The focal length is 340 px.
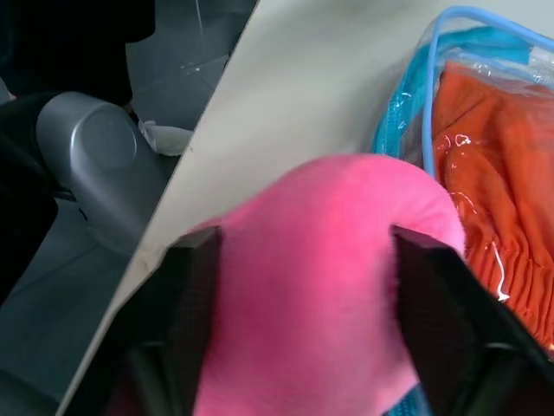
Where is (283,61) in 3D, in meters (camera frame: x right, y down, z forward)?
(0.008, -0.098, 0.230)

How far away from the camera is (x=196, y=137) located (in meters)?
0.183

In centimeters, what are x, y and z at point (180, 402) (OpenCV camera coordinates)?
(-1.8, 3.7, 6.5)

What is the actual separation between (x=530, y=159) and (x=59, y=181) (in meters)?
0.344

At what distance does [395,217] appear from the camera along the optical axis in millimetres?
92

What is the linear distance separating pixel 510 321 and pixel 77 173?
1.040 feet

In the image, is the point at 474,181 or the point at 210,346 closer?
the point at 210,346

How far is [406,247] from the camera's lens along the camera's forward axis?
83 mm

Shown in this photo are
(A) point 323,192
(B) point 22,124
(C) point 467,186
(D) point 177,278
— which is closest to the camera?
(D) point 177,278

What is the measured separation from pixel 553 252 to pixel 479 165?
46 mm

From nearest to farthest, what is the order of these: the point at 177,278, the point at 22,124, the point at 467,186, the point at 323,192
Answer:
1. the point at 177,278
2. the point at 323,192
3. the point at 467,186
4. the point at 22,124

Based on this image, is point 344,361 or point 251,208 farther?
point 251,208

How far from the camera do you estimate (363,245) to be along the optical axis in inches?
3.35

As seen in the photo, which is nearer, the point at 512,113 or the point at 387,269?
the point at 387,269

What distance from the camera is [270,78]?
219mm

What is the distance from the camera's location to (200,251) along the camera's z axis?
7.7 centimetres

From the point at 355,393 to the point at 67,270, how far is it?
2.942 feet

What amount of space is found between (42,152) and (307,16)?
0.247m

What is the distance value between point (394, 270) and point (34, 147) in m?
0.313

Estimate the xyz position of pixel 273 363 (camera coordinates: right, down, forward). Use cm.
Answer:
(0.0, 3.6, 7.8)

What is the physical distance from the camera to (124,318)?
63mm

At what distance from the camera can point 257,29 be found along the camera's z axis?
0.811ft

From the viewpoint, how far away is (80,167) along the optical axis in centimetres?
29.2
